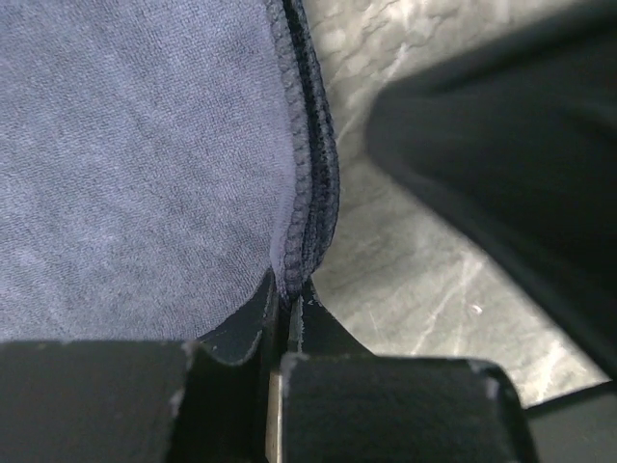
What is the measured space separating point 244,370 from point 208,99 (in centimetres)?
10.7

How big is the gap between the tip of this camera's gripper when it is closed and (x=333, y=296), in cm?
3.0

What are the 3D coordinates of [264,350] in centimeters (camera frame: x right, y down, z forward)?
(-0.9, 2.4, 7.6)

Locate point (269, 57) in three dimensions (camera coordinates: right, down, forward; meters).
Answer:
(-0.013, -0.059, 0.126)

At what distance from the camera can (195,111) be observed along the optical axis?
13.1 cm

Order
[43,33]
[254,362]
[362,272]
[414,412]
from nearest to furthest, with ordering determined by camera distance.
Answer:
1. [414,412]
2. [254,362]
3. [43,33]
4. [362,272]

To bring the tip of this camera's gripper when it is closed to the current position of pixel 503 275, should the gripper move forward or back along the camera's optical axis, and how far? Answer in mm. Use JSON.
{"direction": "forward", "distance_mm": 22}

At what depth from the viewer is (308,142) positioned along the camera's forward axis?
13.1cm

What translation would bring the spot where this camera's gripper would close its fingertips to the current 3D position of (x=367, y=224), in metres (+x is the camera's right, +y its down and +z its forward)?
(0.031, -0.022, 0.009)

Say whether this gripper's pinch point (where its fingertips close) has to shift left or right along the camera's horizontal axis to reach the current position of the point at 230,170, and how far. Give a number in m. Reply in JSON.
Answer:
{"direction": "left", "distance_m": 0.022}

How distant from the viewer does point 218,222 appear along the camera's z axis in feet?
0.476

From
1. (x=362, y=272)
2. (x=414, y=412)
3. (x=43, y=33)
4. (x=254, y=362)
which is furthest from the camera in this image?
(x=362, y=272)

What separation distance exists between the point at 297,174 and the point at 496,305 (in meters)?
0.116

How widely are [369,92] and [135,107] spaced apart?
8.3 cm

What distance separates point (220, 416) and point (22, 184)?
0.437 feet

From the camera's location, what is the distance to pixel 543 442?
21.0 centimetres

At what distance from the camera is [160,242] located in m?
0.146

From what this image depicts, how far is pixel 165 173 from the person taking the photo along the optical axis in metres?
0.137

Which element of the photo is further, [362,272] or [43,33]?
[362,272]

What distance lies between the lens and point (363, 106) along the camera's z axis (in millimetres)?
141

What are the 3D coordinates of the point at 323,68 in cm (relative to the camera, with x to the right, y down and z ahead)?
(0.6, -6.0, 13.6)

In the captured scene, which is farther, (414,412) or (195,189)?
(195,189)

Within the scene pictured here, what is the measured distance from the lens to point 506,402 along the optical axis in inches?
1.22

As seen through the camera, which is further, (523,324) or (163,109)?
(523,324)

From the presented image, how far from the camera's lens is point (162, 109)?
13.0 cm

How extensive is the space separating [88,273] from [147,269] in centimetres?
2.3

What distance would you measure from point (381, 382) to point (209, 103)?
12.1cm
